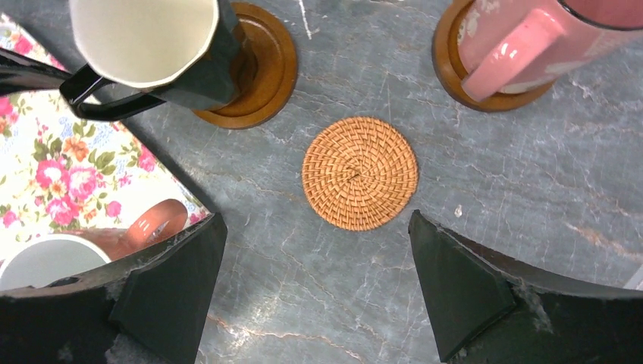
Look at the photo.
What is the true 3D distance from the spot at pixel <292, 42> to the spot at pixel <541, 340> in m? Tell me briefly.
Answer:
0.275 m or so.
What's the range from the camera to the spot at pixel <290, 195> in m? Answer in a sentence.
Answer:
Its depth is about 0.292 m.
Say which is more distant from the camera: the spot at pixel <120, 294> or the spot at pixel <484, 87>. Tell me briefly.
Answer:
The spot at pixel <484, 87>, I'd say.
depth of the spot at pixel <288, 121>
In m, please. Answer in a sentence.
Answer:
Its depth is about 0.293 m.
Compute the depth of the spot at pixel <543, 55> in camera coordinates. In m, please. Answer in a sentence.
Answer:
The camera is 0.192 m from the spot at pixel <543, 55>.
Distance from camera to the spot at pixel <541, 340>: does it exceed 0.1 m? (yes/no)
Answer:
No
